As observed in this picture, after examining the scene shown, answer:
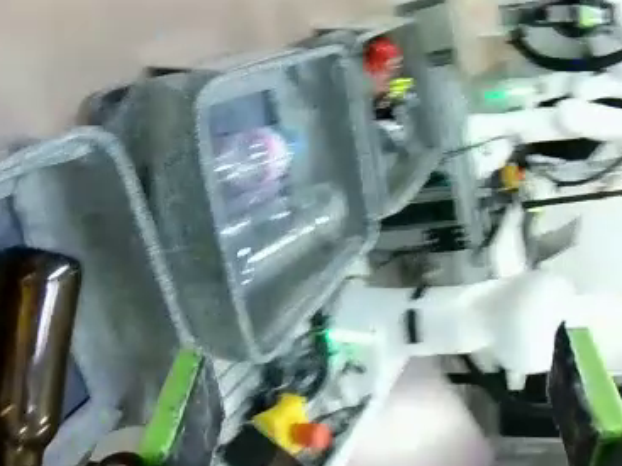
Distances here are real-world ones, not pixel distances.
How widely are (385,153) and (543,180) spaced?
5.662ft

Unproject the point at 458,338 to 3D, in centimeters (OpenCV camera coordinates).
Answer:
(23.3, 16.7, 94.6)

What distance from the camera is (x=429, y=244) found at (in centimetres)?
222.8

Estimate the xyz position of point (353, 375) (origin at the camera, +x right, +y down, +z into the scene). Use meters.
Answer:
(0.073, 0.243, 1.031)

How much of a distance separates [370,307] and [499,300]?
8.48 inches

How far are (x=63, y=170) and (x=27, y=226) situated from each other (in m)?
0.045

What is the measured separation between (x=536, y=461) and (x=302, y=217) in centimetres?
342.0

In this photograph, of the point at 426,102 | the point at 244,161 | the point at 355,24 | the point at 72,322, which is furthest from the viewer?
the point at 426,102

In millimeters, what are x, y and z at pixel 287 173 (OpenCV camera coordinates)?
(-26, -66, 684)

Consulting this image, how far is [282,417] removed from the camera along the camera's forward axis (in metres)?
0.828

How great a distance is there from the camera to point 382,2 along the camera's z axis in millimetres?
989

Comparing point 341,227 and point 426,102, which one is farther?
point 426,102

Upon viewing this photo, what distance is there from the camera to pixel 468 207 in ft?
6.705

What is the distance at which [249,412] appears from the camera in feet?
2.761

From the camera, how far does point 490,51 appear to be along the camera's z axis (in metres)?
2.221

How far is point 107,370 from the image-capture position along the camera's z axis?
0.438 metres

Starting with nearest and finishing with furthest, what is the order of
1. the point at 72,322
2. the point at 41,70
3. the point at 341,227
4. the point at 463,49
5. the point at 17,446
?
the point at 17,446
the point at 72,322
the point at 41,70
the point at 341,227
the point at 463,49

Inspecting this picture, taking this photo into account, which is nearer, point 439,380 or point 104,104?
point 104,104

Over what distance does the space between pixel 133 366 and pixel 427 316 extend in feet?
2.006

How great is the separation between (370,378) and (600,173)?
4.620 feet

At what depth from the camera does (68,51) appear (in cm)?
43.1

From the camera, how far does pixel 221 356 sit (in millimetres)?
467
